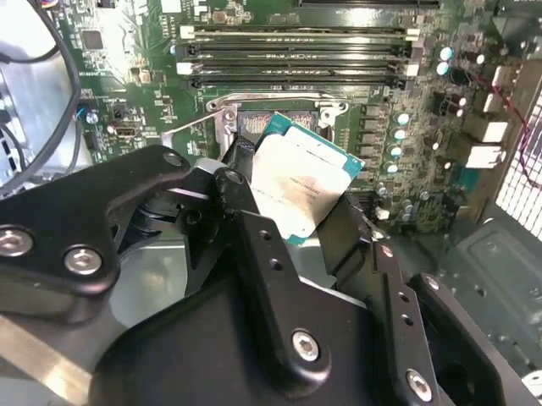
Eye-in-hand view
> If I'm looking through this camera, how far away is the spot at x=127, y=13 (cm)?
About 21.0 cm.
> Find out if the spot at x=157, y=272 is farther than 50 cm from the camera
nope
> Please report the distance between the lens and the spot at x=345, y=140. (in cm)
Roughly 26.2 cm from the viewpoint.
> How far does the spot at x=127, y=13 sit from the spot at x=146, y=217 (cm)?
Best guess: 17.3 cm.
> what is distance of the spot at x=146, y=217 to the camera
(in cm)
Depth: 10.2 cm.
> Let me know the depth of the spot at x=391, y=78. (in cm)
About 23.4 cm.
